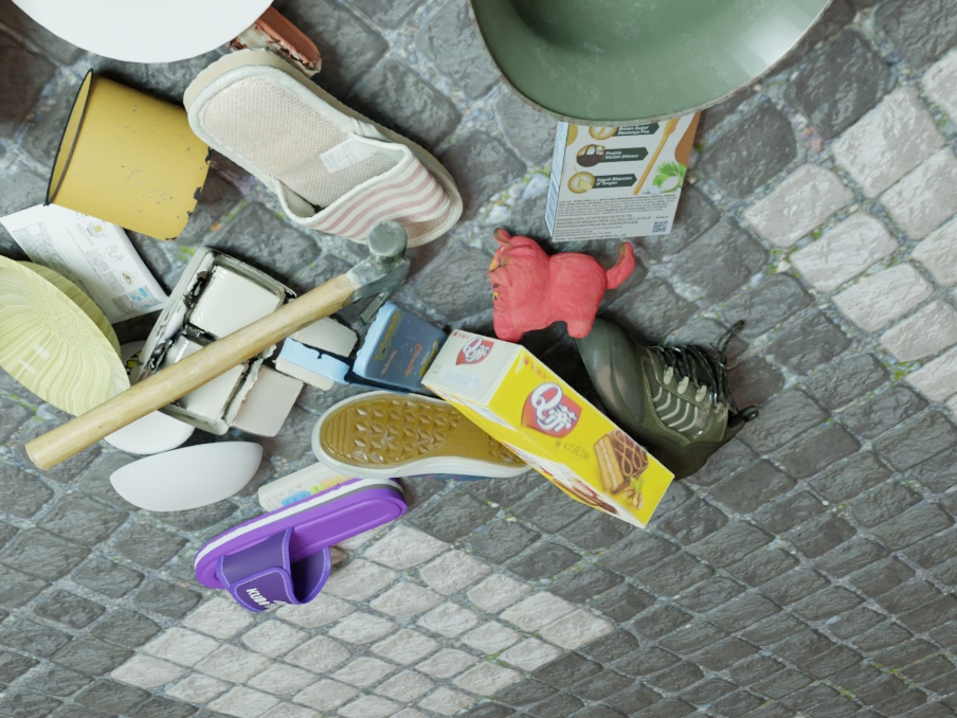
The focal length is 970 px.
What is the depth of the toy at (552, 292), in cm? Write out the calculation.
Edge pixels: (488, 268), (634, 268)
True size across the line of sight ≈ 12.4 cm
Size in the image = 634 − 488 = 146 px
Distance = focal length × true size / size in the image = 970 × 12.4 / 146 = 82.4 cm
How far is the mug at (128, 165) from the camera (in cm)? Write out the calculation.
Edge pixels: (63, 133), (205, 181)
True size across the line of sight ≈ 10.9 cm
Size in the image = √((205 − 63)² + (181 − 133)²) = 150 px
Distance = focal length × true size / size in the image = 970 × 10.9 / 150 = 70.5 cm
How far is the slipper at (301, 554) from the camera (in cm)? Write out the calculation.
Edge pixels: (198, 582), (406, 500)
True size across the line of sight ≈ 24.4 cm
Size in the image = √((406 − 198)² + (582 − 500)²) = 224 px
Distance = focal length × true size / size in the image = 970 × 24.4 / 224 = 105.7 cm
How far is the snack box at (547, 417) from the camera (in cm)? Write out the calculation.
Edge pixels: (443, 344), (657, 505)
True size across the line of sight ≈ 24.7 cm
Size in the image = √((657 − 443)² + (505 − 344)²) = 268 px
Distance = focal length × true size / size in the image = 970 × 24.7 / 268 = 89.4 cm
